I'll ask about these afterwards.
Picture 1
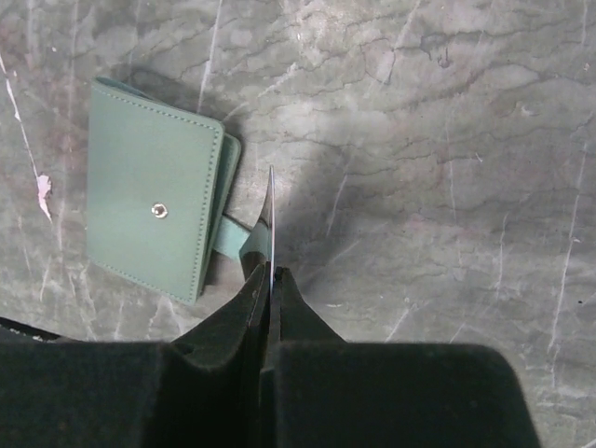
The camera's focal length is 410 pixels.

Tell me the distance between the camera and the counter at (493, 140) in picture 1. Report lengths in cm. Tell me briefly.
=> Close to 14.9 centimeters.
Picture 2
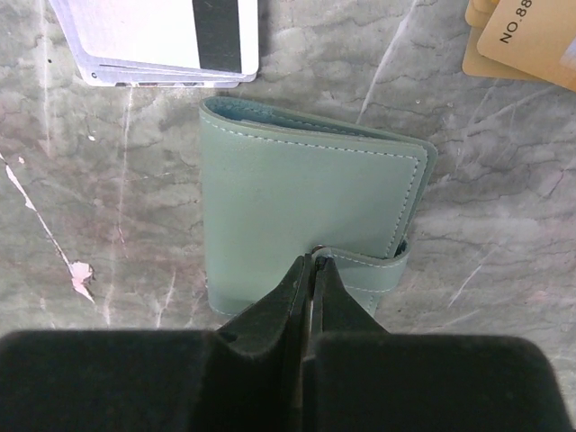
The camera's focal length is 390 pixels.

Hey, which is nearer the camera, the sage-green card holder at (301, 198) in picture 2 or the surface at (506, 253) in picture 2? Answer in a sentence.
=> The sage-green card holder at (301, 198) in picture 2 is the nearer one.
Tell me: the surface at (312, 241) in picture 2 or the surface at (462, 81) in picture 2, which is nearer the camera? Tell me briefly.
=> Going with the surface at (462, 81) in picture 2.
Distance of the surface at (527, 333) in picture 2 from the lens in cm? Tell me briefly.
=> Somewhere near 18.4 centimeters.
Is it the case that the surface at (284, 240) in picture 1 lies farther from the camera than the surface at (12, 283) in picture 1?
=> No
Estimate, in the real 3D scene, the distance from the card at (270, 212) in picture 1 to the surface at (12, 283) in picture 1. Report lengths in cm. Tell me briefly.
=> 24.6 centimeters
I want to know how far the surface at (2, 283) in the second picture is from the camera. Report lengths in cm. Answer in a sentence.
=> The surface at (2, 283) in the second picture sits about 22.9 centimeters away.
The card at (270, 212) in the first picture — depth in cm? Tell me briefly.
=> I'd say 19.6 centimeters.
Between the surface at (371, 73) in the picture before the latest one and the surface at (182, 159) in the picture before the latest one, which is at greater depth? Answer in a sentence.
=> The surface at (182, 159) in the picture before the latest one is the farther one.
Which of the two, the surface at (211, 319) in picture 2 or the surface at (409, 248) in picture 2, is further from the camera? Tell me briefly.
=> the surface at (211, 319) in picture 2
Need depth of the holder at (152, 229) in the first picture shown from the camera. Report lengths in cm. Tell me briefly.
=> Its depth is about 20.3 centimeters.
